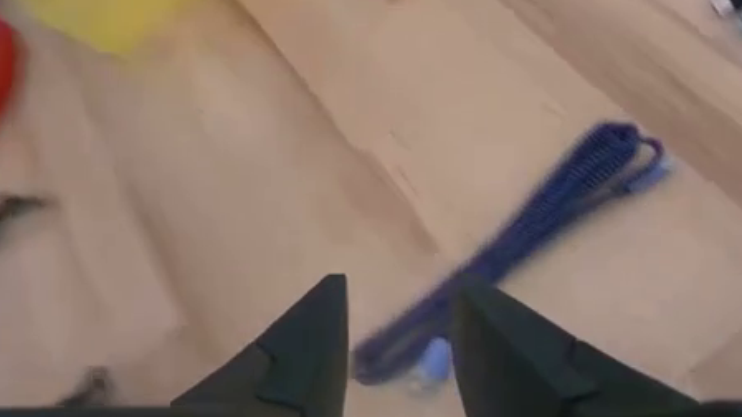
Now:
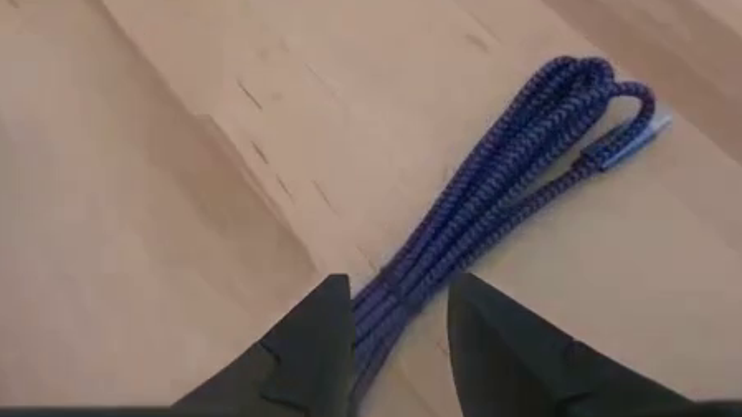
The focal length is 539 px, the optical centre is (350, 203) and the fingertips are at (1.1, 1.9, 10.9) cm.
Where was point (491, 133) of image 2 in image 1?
[557, 164]
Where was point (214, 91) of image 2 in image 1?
[373, 135]
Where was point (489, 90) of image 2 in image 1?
[558, 140]
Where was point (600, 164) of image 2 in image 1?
[628, 187]
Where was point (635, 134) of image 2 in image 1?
[651, 170]
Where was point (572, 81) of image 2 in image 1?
[612, 135]
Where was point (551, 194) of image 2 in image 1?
[594, 205]
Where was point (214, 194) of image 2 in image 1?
[368, 198]
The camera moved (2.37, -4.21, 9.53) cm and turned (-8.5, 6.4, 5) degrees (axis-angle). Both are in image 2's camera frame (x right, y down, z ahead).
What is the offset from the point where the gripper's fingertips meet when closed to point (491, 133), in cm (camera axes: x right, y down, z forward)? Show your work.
In image 1: (557, 164)
Lens distortion: small
With the camera's turn undone = (557, 164) rotated by (8.5, -6.4, -5) degrees = (487, 70)
Disparity in y = 70 - 133 = -63 px
Pixels from centre = 70 - 203 = -133 px
Depth = (focal length × move down - pixels from centre × move ahead) / disparity = (539 × (-4.21) - (-133) × 9.53) / (-63) = (-2269.19 - (-1267.49)) / (-63) = -1001.7 / (-63) = 15.9 cm
Right of the camera = (x - centre x) × depth / focal length = (491 - 350) × 15.9 / 539 = 4.2 cm
Down from the camera = (y - centre y) × depth / focal length = (133 - 203) × 15.9 / 539 = -2.1 cm
From the fingertips = (right, down, depth) - fingertips = (4.2, -2.1, 15.9) - (1.1, 1.9, 10.9) = (3.1, -4.0, 5.0) cm
Would closing now pinch that exact spot? no
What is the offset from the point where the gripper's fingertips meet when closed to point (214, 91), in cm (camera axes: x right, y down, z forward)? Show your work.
In image 1: (373, 135)
Lens distortion: small
With the camera's turn undone = (373, 135) rotated by (8.5, -6.4, -5) degrees = (303, 52)
Disparity in x = 303 - 214 = 89 px
Pixels from centre = 303 - 350 = -47 px
Depth = (focal length × move right - pixels from centre × move ahead) / disparity = (539 × 2.37 - (-47) × 9.53) / 89 = (1277.43 - (-447.91)) / 89 = 1725.34 / 89 = 19.4 cm
Right of the camera = (x - centre x) × depth / focal length = (214 - 350) × 19.4 / 539 = -4.9 cm
Down from the camera = (y - centre y) × depth / focal length = (91 - 203) × 19.4 / 539 = -4.0 cm
From the fingertips = (right, down, depth) - fingertips = (-4.9, -4.0, 19.4) - (1.1, 1.9, 10.9) = (-6.0, -5.9, 8.5) cm
Would closing now pinch that exact spot? no
